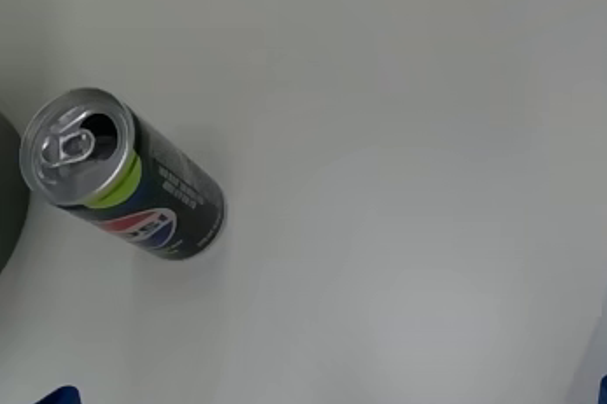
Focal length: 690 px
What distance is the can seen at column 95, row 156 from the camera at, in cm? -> About 29 cm
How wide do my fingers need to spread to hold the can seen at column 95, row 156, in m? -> About 0.05 m
